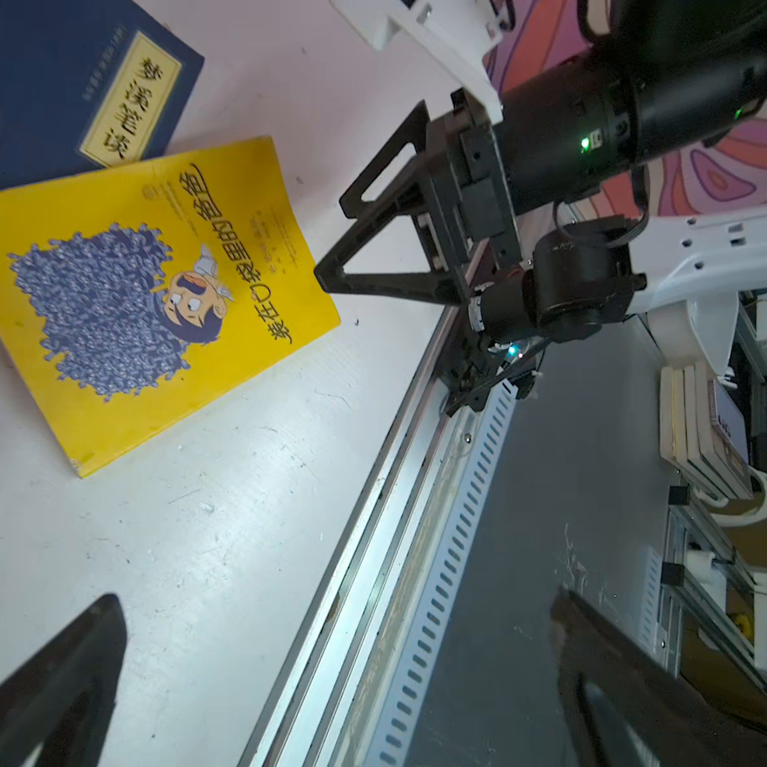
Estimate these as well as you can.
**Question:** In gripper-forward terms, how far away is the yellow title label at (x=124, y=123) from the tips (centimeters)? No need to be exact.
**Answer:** 25 cm

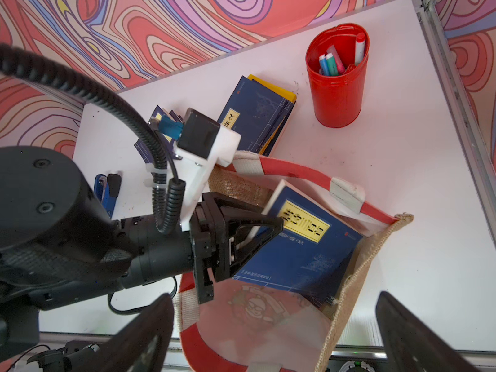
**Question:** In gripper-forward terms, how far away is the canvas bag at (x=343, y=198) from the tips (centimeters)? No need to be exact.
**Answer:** 15 cm

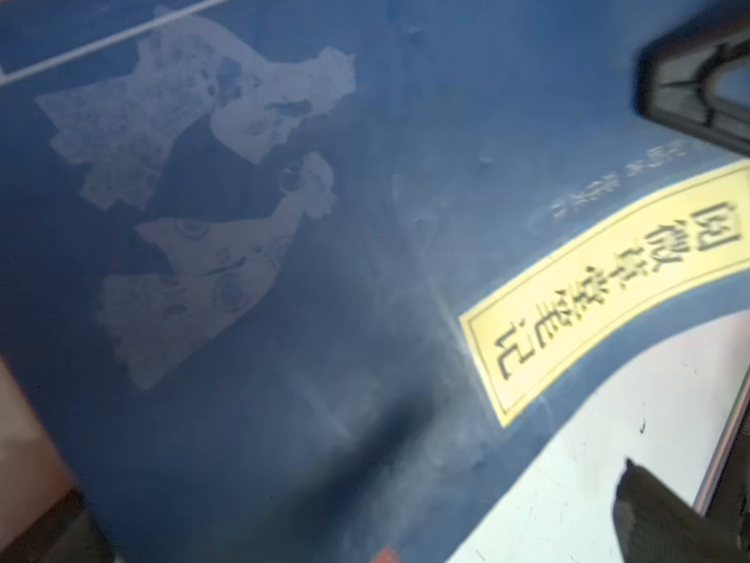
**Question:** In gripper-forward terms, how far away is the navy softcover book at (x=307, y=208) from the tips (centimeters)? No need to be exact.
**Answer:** 3 cm

